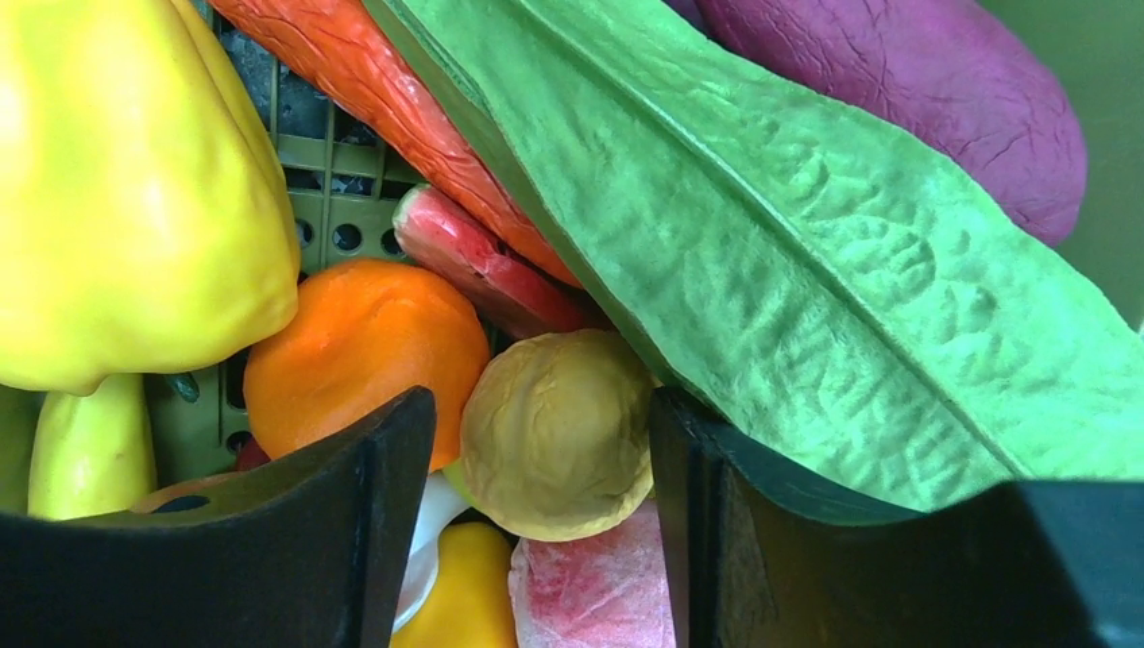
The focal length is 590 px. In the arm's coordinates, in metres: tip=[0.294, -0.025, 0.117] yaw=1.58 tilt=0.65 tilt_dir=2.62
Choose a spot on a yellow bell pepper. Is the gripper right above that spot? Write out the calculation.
Yellow bell pepper: pixel (149, 242)
Where the gripper would land: (540, 397)
Error right in the image ≈ -0.079 m
Error up in the image ≈ 0.043 m
Image right, in the arm's axes = (cos(yaw), sin(yaw)) = (cos(1.58), sin(1.58)) = (-0.009, 1.000)
Image up, in the arm's axes = (-sin(yaw), cos(yaw)) = (-1.000, -0.009)
Move = error right · image right + error up · image up = -0.079 · (-0.009, 1.000) + 0.043 · (-1.000, -0.009) = (-0.042, -0.079) m
Target = tip + move = (0.294, -0.025) + (-0.042, -0.079) = (0.252, -0.104) m
Distance to move = √((-0.042)² + (-0.079)²) = 0.089 m
Lined up (within 0.02 m)? 0.089 ≥ 0.02, so no
